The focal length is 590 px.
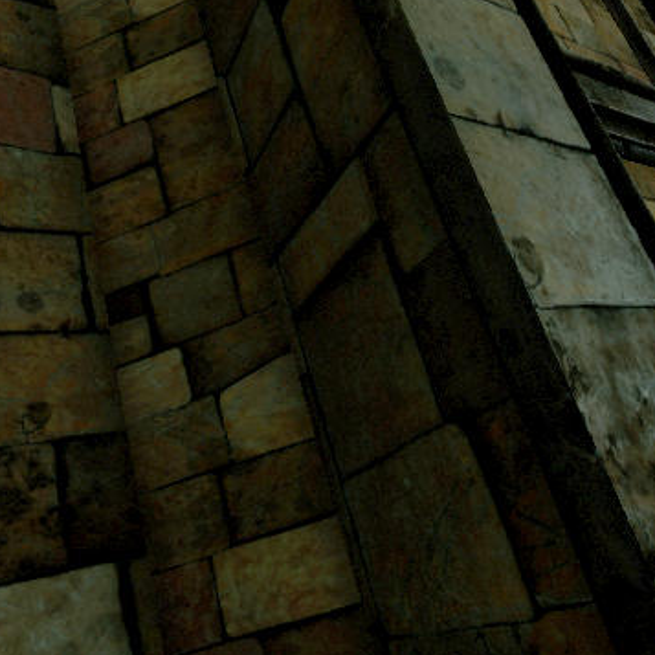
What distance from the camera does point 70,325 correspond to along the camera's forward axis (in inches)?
84.9

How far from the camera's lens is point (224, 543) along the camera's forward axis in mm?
1849

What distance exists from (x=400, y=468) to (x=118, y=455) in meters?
1.03

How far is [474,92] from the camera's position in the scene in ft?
5.12

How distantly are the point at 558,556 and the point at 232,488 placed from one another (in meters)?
1.09

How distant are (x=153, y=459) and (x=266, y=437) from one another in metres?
0.41

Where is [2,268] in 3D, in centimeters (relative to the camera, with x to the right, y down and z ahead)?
(-115, -20, 214)

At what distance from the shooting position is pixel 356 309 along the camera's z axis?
1686mm

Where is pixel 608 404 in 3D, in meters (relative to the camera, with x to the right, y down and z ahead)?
(0.59, 0.16, 1.20)

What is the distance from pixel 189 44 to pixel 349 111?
124cm

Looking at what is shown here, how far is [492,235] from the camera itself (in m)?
1.22

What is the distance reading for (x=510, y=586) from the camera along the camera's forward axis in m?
1.23

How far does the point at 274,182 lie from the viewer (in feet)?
6.83

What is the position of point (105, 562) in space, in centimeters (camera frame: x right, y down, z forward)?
(-70, 74, 183)

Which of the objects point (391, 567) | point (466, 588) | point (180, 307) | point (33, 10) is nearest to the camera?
point (466, 588)

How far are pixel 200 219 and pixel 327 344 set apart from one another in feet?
2.66

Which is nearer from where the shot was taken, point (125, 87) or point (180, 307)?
point (180, 307)

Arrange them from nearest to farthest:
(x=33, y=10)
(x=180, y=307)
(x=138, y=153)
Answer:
(x=180, y=307), (x=138, y=153), (x=33, y=10)

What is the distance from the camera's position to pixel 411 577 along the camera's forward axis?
59.0 inches

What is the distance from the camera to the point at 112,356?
2176mm

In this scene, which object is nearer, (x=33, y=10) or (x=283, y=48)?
(x=283, y=48)

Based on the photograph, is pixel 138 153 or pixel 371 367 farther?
pixel 138 153

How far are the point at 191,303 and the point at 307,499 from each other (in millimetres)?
836
